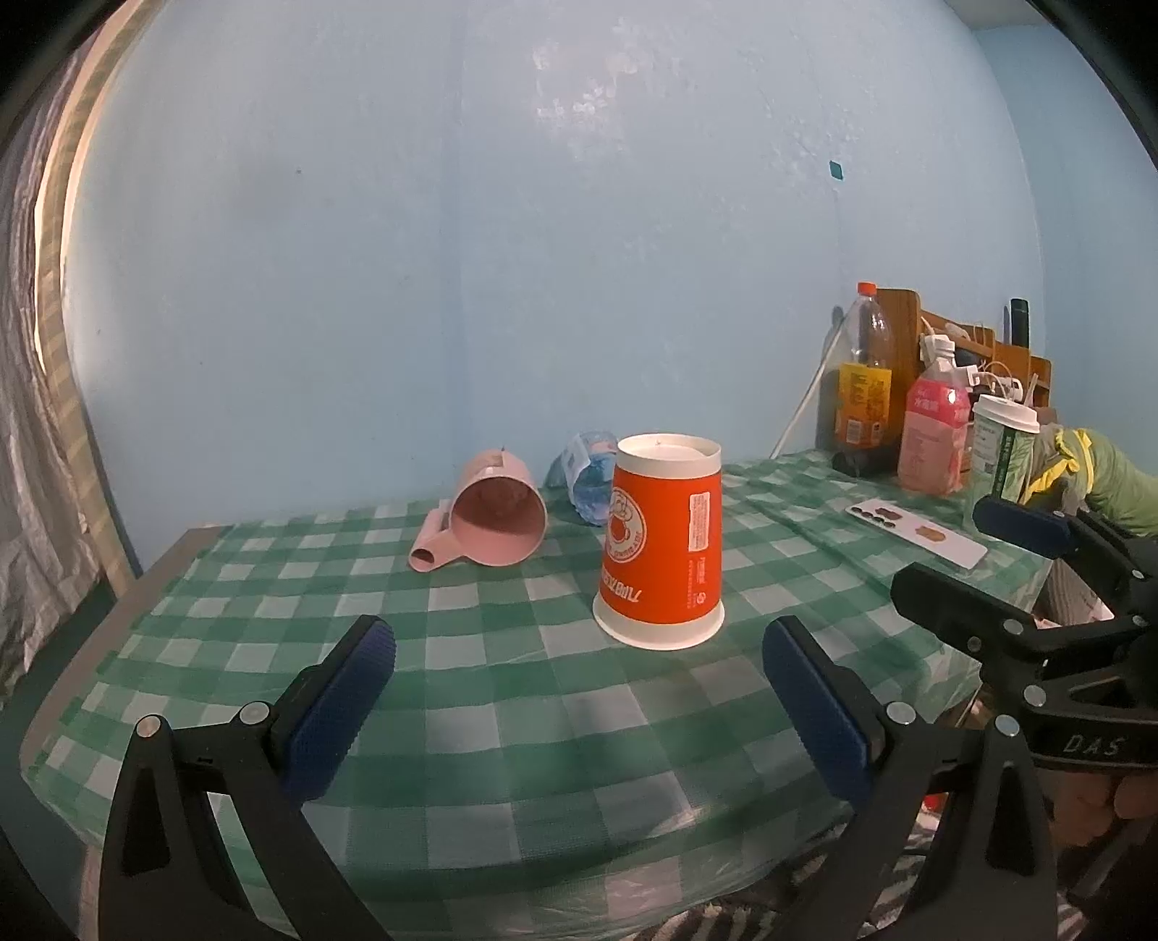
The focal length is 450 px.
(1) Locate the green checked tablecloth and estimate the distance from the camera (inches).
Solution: 507,695, 8.3 in
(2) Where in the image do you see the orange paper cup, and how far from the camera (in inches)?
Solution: 663,540, 9.1 in
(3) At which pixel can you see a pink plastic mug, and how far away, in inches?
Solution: 496,518, 15.8 in
